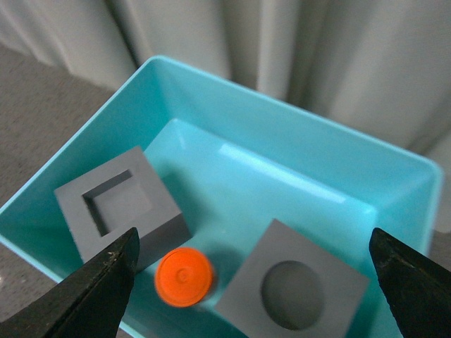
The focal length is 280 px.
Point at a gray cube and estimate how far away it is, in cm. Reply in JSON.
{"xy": [121, 195], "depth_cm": 27.3}
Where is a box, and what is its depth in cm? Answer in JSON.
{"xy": [243, 158], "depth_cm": 36.8}
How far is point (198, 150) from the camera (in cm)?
37.8
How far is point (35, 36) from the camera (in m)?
0.421
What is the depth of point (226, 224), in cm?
32.6
